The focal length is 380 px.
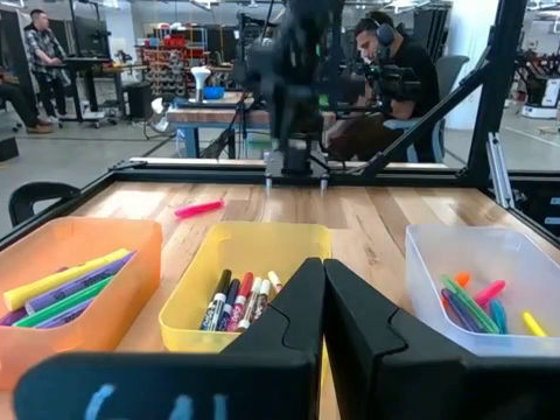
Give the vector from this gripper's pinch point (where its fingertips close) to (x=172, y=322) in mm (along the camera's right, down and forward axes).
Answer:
(-97, 67, 185)

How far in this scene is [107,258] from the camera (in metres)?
0.412

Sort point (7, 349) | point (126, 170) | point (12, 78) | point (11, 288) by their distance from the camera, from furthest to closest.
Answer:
point (12, 78), point (126, 170), point (11, 288), point (7, 349)

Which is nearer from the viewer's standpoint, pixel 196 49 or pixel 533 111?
pixel 196 49

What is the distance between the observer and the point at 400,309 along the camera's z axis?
0.242 ft

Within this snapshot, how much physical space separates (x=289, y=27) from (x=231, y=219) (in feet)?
0.944

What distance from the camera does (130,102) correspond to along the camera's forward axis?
14.258 ft

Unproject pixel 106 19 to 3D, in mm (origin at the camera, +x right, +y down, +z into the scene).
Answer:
(-1877, -2071, 4160)

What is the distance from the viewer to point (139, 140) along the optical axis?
4.221 meters

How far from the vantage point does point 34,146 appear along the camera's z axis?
4.082 meters

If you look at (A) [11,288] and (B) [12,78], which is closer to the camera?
(A) [11,288]

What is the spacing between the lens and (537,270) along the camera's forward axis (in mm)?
363

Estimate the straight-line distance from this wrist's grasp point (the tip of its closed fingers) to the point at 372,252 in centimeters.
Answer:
40.3

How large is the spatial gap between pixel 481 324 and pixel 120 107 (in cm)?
469.2

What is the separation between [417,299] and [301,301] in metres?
0.328

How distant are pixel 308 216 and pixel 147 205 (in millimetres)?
276

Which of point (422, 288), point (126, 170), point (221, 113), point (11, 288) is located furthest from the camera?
point (221, 113)

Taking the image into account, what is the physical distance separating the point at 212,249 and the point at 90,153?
386.5 centimetres

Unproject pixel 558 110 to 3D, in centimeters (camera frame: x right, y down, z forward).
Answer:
(308.6, -110.6, 405.4)

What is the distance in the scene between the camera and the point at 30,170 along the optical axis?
3335 mm

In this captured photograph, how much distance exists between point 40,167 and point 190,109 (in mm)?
2474

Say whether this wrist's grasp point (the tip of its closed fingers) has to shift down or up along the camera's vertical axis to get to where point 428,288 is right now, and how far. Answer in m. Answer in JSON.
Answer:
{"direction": "down", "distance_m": 0.047}

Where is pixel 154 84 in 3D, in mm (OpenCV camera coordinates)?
(-1320, -1324, 4040)

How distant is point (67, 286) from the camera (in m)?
0.360

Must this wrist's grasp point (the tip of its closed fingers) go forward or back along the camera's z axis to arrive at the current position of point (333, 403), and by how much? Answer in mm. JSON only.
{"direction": "forward", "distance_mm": 170}

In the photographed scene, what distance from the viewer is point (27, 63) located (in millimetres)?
3858

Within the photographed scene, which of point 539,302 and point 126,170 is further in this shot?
point 126,170
